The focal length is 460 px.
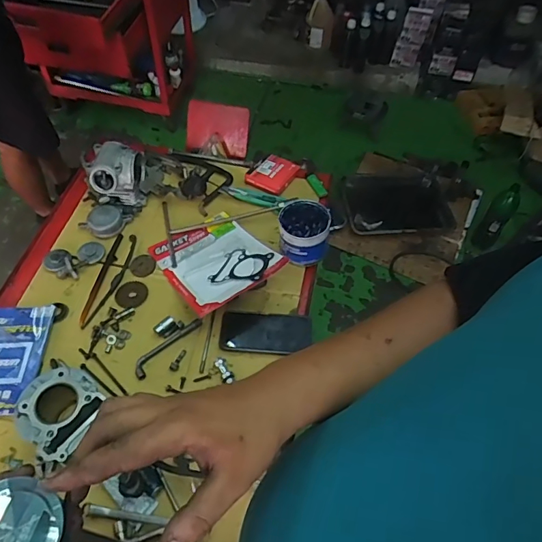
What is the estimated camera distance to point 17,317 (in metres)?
0.85

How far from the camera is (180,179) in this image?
105.4cm

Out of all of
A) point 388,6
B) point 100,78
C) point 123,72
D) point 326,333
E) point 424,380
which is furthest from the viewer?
point 388,6

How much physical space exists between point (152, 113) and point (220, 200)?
4.465 ft

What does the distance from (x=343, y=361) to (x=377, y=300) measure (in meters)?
1.42

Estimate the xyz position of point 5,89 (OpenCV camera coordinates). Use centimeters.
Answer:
(-73.1, -49.8, 126.2)

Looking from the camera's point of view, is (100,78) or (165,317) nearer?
(165,317)

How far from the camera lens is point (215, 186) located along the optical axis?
40.73 inches

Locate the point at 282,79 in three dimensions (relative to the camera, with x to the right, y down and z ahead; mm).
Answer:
(61, -1036, 2483)

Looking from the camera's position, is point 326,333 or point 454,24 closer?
point 326,333

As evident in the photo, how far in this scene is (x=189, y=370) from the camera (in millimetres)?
808

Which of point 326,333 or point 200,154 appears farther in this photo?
point 326,333

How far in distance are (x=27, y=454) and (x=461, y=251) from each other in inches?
67.41

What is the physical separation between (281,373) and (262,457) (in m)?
0.07

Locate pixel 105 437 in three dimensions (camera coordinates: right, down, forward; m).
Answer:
(-0.111, 0.112, 0.308)

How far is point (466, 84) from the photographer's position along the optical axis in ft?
8.34

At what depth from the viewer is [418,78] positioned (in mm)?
2603

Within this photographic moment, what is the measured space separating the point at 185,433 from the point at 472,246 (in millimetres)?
1837

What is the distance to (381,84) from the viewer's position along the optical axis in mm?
2528

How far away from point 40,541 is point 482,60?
113.38 inches

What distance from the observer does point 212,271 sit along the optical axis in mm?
891

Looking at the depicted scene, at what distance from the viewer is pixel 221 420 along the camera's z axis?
31.6 cm

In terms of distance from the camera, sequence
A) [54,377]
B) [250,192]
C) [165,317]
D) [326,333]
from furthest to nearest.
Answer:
[326,333] → [250,192] → [165,317] → [54,377]
